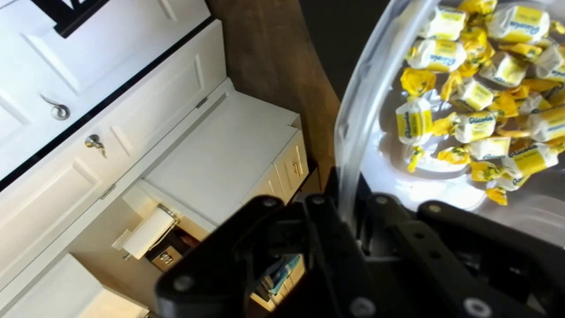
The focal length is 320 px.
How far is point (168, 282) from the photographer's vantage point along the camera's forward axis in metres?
0.086

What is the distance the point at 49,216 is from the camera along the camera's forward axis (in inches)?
51.49

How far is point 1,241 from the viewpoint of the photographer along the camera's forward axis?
1.183 metres

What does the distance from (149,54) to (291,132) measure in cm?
82.1

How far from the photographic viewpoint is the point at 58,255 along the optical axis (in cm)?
140.2

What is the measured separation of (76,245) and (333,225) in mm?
1693

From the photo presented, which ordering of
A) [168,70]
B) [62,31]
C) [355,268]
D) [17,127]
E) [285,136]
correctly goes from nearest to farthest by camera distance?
[355,268], [62,31], [17,127], [168,70], [285,136]

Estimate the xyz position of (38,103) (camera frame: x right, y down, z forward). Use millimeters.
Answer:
(-850, -196, 1122)

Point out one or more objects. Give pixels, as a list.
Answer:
- candies [475, 126]

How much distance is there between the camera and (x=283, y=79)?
1743 mm

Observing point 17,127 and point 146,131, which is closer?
point 17,127

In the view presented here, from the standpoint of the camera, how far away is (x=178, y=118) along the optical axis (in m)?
1.700

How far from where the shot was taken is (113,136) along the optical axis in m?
1.395

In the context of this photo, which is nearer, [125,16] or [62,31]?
[62,31]

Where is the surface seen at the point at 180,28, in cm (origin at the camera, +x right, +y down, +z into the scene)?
(-47.1, -59.8, 147.0)

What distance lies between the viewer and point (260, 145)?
1779 millimetres

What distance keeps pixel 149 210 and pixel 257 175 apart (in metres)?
0.599
